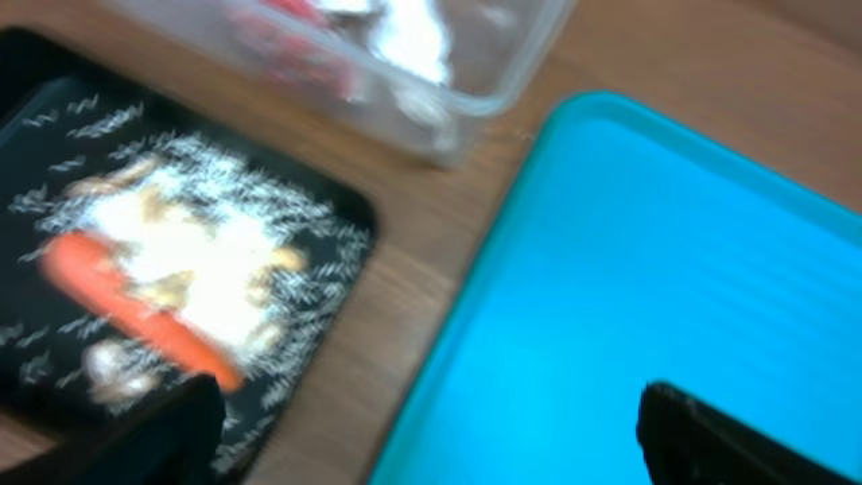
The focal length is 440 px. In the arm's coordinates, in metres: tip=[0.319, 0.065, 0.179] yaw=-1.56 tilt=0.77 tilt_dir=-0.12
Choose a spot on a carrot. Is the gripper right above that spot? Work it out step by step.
Carrot: pixel (76, 253)
Going straight down, the gripper lands at: (392, 388)
Error right in the image ~ -0.180 m
Error up in the image ~ 0.070 m
Image right, in the arm's axes = (cos(yaw), sin(yaw)) = (cos(-1.56), sin(-1.56)) = (0.011, -1.000)
Image up, in the arm's axes = (-sin(yaw), cos(yaw)) = (1.000, 0.011)
Move = error right * image right + error up * image up = -0.180 * (0.011, -1.000) + 0.070 * (1.000, 0.011) = (0.068, 0.181) m
New position = tip + move = (0.319, 0.065) + (0.068, 0.181) = (0.387, 0.246) m
Length of the move = sqrt(0.068**2 + 0.181**2) = 0.193 m
Lined up (within 0.02 m)? 0.193 >= 0.02, so no
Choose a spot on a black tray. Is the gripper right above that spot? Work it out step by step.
Black tray: pixel (51, 81)
Going straight down, the gripper lands at: (392, 388)
Error right in the image ~ -0.239 m
Error up in the image ~ 0.197 m
Image right, in the arm's axes = (cos(yaw), sin(yaw)) = (cos(-1.56), sin(-1.56)) = (0.011, -1.000)
Image up, in the arm's axes = (-sin(yaw), cos(yaw)) = (1.000, 0.011)
Move = error right * image right + error up * image up = -0.239 * (0.011, -1.000) + 0.197 * (1.000, 0.011) = (0.194, 0.241) m
New position = tip + move = (0.319, 0.065) + (0.194, 0.241) = (0.513, 0.306) m
Length of the move = sqrt(0.194**2 + 0.241**2) = 0.309 m
Lined up (within 0.02 m)? 0.309 >= 0.02, so no
